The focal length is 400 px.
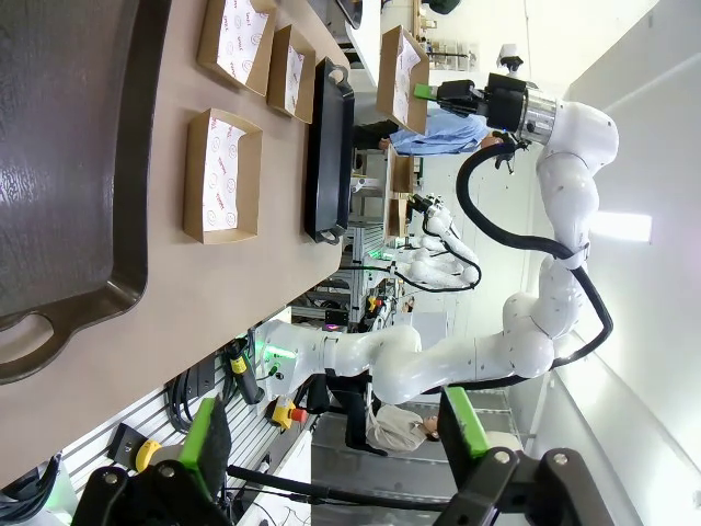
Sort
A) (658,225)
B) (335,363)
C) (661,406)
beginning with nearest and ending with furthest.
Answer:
(335,363) → (661,406) → (658,225)

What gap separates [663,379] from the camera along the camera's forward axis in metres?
1.848

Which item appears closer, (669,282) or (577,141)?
(577,141)

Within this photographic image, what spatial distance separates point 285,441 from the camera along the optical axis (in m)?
1.171

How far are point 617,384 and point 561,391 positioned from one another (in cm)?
111.4

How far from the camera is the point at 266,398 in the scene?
0.990 m

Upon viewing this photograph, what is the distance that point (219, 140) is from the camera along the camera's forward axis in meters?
0.449

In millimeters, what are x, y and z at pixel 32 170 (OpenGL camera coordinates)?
(-214, 69, -208)

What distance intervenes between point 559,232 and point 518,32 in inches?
168.55

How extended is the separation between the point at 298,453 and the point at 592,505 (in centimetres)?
126.6

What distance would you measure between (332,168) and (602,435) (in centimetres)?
303.2

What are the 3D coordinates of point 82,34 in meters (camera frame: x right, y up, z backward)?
(-0.201, 0.183, -0.220)

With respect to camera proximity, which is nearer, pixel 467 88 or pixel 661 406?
pixel 467 88

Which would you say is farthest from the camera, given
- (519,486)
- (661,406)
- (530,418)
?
(530,418)

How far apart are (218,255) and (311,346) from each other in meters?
0.545

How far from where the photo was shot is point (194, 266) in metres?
0.442

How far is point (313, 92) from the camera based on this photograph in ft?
2.407

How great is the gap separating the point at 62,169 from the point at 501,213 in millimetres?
4893

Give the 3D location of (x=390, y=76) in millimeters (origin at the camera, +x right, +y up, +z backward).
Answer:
(68, 279, -520)

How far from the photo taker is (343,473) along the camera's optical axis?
13.715 ft

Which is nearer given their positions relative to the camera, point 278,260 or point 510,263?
point 278,260

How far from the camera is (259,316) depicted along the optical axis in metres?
0.638

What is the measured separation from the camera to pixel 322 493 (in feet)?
2.044
